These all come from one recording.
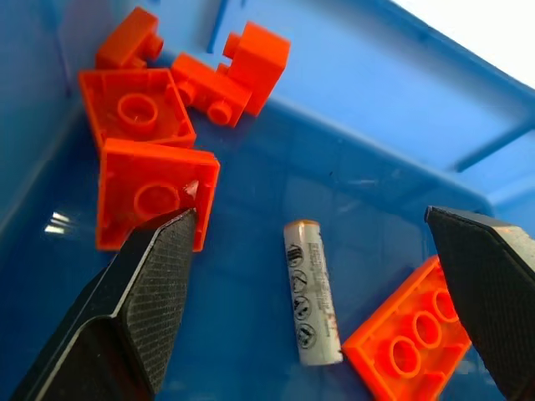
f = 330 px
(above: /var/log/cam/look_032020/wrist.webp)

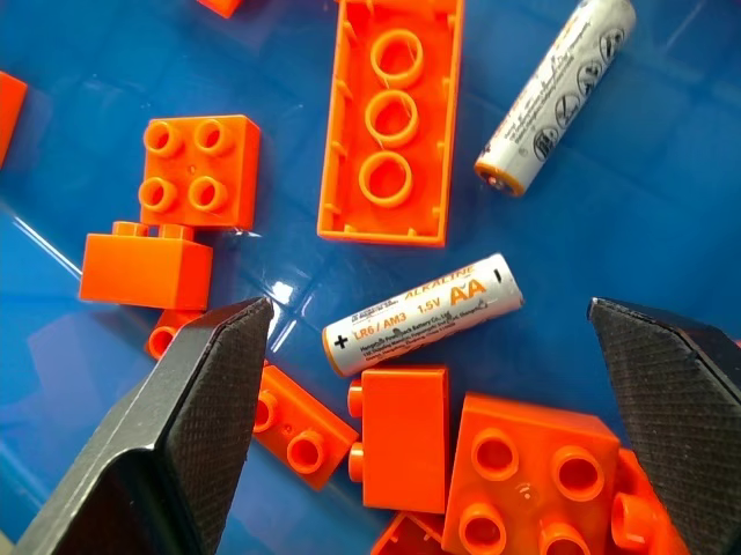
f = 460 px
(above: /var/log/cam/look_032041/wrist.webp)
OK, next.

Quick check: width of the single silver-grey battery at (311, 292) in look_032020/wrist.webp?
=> 1.5 cm, roughly.
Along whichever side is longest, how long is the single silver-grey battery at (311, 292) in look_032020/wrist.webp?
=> Maybe 5.4 cm.
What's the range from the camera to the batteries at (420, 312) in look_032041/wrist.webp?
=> 11.4 cm, roughly.
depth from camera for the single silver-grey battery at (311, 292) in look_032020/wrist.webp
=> The single silver-grey battery at (311, 292) in look_032020/wrist.webp sits about 12.3 cm away.
